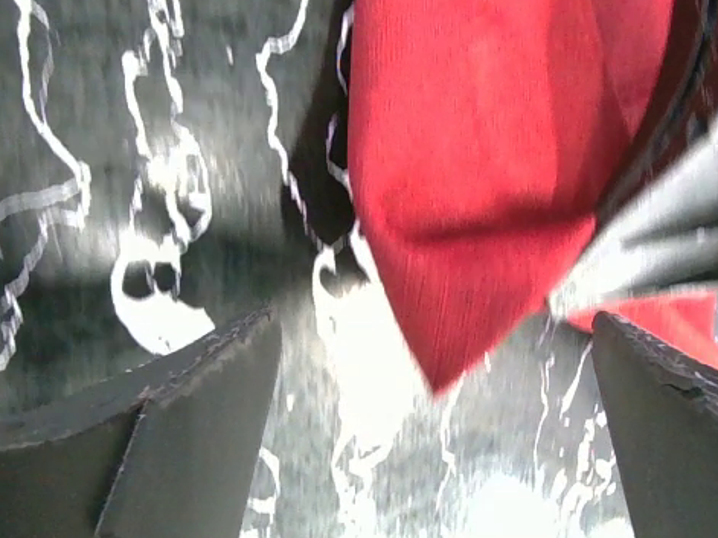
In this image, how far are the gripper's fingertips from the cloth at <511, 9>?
11.3 centimetres.

